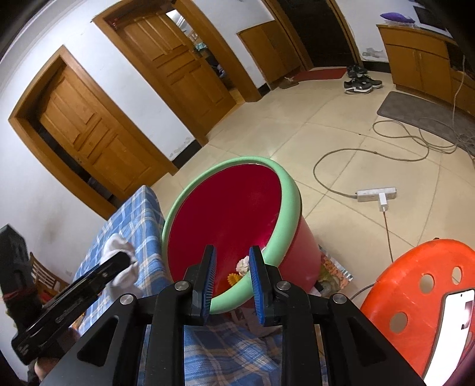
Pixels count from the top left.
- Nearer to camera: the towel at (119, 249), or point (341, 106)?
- The towel at (119, 249) sits closer.
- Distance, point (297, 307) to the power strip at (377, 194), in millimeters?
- Somewhere around 751 mm.
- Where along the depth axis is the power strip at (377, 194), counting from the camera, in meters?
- About 0.568 m from the camera.
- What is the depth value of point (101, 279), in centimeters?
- Roughly 12.5 cm from the viewpoint.
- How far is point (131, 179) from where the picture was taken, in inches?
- 77.4 in from the camera.
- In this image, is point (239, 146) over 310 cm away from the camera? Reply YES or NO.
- NO
